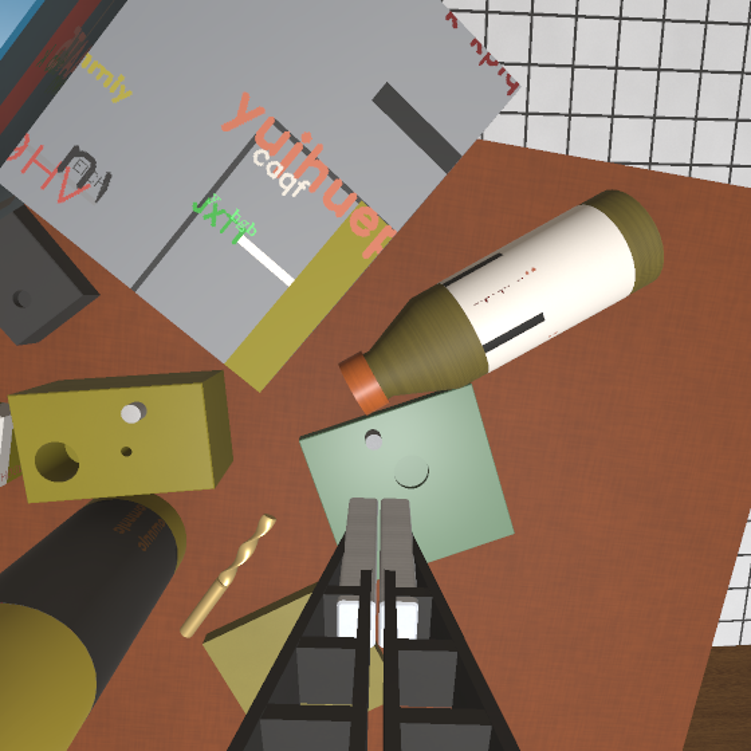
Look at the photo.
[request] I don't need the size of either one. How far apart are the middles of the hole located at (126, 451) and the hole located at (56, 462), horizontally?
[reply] approximately 3.2 cm
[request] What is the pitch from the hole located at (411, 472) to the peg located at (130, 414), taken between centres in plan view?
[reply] approximately 14.1 cm
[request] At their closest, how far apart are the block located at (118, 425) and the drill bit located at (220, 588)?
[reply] approximately 3.5 cm
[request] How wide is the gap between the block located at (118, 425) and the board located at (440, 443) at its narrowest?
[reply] approximately 3.8 cm
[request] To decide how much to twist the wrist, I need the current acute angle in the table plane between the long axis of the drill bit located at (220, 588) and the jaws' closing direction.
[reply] approximately 55°
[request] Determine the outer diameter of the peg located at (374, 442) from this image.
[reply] approximately 0.9 cm
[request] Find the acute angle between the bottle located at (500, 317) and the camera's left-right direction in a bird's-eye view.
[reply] approximately 29°
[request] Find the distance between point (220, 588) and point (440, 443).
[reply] approximately 15.1 cm
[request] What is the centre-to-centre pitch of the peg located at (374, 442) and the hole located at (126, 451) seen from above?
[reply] approximately 11.8 cm
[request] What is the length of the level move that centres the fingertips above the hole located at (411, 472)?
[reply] approximately 4.4 cm
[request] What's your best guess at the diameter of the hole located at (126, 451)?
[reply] approximately 0.5 cm
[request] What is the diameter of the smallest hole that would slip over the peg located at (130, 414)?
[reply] approximately 0.9 cm
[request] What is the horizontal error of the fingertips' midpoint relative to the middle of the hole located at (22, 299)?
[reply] approximately 17.6 cm
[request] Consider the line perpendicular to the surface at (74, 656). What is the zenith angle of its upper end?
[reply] approximately 90°
